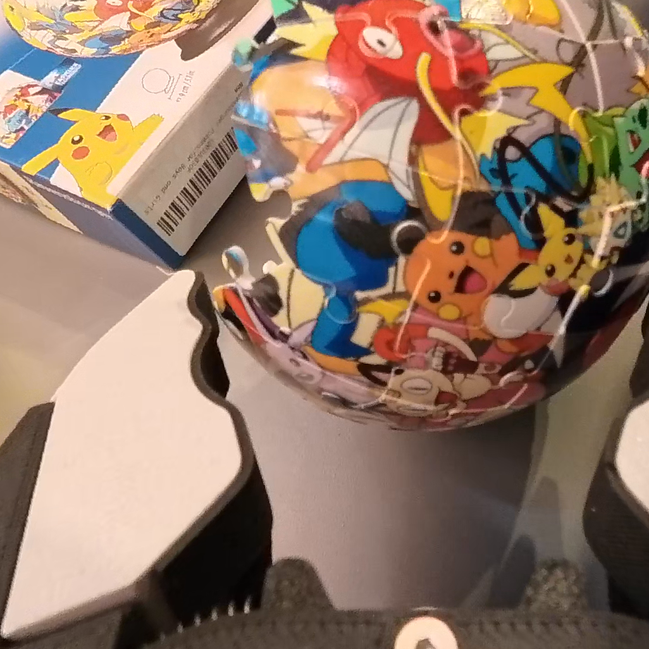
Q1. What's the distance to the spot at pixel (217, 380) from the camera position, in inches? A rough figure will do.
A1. 4 inches.

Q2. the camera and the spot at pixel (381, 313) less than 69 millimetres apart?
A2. Nope.

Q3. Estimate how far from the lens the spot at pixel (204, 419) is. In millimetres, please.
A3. 85 millimetres.

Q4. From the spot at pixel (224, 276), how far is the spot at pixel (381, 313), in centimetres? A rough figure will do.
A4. 15 centimetres.

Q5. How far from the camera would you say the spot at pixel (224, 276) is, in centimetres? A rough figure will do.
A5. 23 centimetres.

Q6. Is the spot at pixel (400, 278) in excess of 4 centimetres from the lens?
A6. Yep.

